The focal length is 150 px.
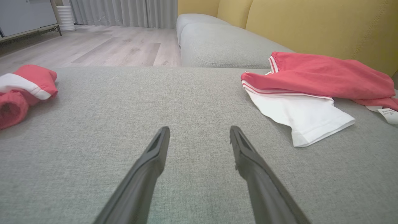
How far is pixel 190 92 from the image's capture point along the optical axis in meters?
0.253

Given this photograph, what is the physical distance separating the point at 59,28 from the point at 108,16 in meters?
1.147

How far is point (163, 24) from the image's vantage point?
10.234 feet

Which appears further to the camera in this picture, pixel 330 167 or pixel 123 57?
pixel 123 57

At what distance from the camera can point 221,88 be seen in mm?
271

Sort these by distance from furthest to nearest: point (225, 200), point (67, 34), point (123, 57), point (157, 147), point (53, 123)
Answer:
point (67, 34) → point (123, 57) → point (53, 123) → point (225, 200) → point (157, 147)

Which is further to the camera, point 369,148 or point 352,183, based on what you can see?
point 369,148

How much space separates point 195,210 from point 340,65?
369mm

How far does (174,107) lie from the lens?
0.217 m

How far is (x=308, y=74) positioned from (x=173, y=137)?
0.867 feet

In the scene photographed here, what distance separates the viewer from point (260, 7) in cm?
118.3

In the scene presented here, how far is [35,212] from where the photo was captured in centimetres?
10.8

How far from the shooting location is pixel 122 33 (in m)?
2.424

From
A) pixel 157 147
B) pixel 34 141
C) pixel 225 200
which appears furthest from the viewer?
pixel 34 141

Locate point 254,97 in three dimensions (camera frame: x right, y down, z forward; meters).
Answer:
(0.090, -0.034, 0.244)

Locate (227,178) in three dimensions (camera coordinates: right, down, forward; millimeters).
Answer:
(27, 56, 143)

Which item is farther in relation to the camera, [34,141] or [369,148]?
[369,148]

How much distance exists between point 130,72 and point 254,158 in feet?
1.053

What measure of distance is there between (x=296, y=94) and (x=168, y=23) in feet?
11.644

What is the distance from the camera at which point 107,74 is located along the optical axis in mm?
304

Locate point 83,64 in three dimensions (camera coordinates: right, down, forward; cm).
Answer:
(-101.2, -47.5, 129.1)

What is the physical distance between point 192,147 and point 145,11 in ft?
12.092

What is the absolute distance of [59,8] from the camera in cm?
210.2
